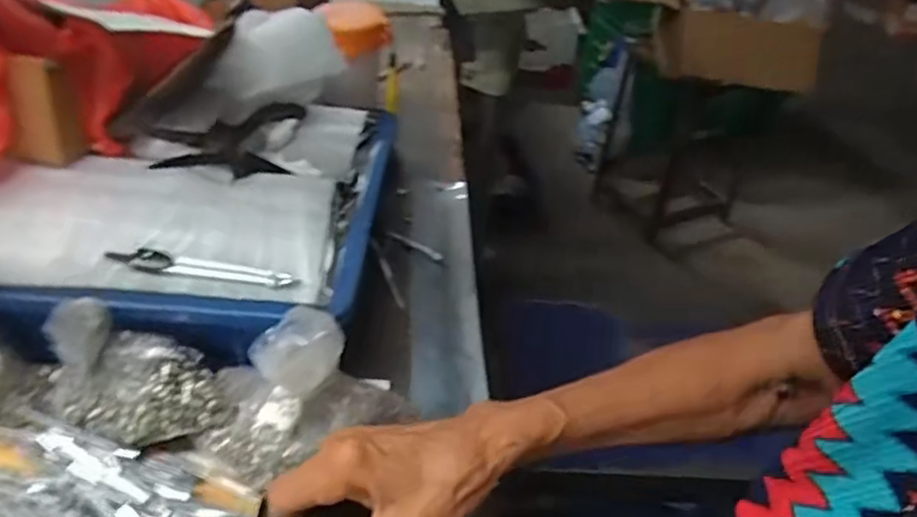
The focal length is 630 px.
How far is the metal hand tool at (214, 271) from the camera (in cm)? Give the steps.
Edge pixels: (104, 253), (294, 286)
Actual size across the line of sight ≈ 11.9 cm
Size in pixels = sqrt((294 - 104)^2 + (286 - 253)^2) = 193 px
Distance = focal length * actual size / size in pixels = 630 * 11.9 / 193 = 38.8 cm
